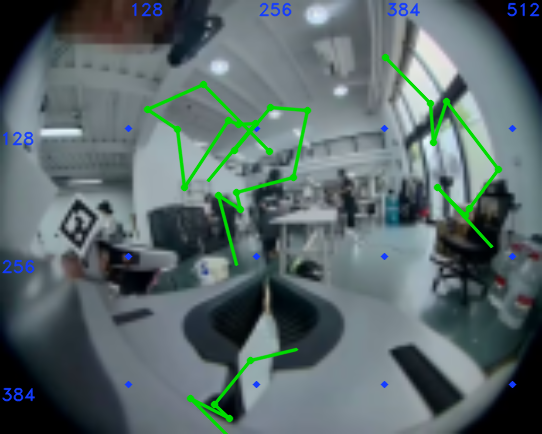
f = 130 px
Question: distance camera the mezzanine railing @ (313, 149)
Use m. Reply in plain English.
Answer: The mezzanine railing @ (313, 149) sits about 5.73 m away.

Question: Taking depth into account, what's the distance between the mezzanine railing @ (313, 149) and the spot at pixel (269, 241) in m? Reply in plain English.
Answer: I get 5.53 m.

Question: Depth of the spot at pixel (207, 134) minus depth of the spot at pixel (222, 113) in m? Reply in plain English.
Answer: The gap is 1.38 m.

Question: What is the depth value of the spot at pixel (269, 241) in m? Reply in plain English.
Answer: It's 2.19 m away.

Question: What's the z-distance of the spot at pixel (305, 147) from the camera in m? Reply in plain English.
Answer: Approximately 5.89 m.

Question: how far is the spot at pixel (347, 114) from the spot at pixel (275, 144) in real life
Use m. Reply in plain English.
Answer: Around 4.18 m, point to point.

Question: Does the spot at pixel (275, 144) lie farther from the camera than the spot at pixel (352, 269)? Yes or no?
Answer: yes

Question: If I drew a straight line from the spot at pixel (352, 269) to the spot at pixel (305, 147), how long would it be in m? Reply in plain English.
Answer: 6.12 m

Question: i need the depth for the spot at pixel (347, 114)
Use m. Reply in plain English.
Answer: I'd say 4.31 m.

